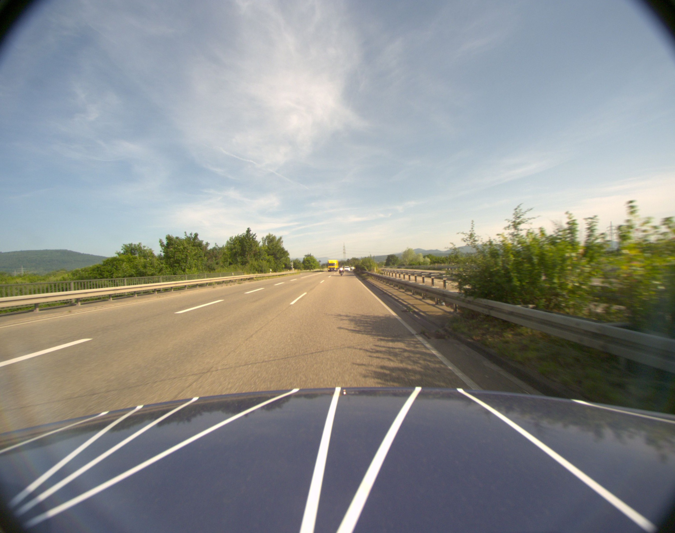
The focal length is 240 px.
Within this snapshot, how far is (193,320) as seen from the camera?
25.4 feet

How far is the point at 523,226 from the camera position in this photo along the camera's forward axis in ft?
15.7

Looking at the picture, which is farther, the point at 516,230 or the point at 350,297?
the point at 350,297

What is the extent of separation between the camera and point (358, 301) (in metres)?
10.6

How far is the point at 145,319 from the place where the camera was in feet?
26.3

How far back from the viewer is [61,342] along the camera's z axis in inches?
223

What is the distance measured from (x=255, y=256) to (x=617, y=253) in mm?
47461

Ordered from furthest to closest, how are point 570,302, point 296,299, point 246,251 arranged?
point 246,251 → point 296,299 → point 570,302

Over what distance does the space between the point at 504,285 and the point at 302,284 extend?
18417 millimetres

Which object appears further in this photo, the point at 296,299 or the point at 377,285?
the point at 377,285

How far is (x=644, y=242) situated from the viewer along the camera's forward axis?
8.73 feet

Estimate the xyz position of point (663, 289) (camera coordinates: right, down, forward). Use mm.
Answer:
(3436, 209, 2506)

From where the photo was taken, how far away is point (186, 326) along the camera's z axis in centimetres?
690

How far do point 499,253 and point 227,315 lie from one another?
8.23m

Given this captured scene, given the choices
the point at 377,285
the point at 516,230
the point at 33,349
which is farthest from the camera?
the point at 377,285

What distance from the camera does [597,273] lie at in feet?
11.0

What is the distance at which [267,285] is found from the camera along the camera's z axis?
815 inches

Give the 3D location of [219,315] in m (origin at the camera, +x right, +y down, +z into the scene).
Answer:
(-4.26, 1.65, 8.47)

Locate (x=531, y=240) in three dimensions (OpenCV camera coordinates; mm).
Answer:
(3562, -535, 4393)

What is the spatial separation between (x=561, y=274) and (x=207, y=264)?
3208cm

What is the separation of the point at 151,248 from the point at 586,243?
6333 cm

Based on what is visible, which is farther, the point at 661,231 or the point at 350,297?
the point at 350,297

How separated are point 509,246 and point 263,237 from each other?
204 feet
